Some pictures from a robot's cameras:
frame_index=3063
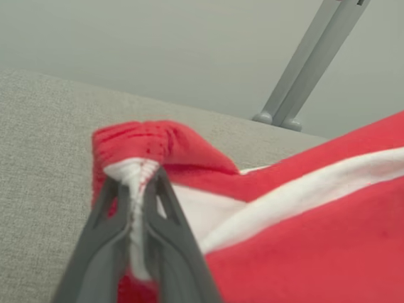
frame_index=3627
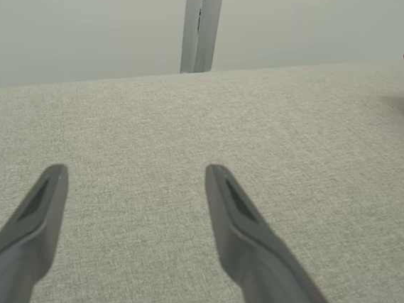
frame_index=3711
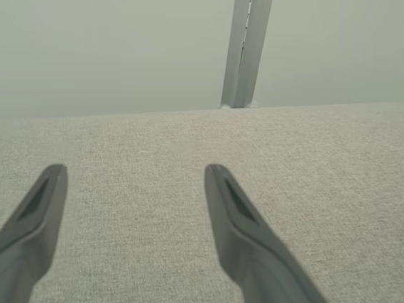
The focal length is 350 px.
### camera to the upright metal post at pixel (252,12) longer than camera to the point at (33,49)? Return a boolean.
true

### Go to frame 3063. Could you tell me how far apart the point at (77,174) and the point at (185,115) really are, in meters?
0.156 m

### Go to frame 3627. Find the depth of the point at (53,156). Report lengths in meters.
0.256 m

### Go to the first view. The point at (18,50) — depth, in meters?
0.561 m

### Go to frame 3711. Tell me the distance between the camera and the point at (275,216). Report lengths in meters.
0.286 m

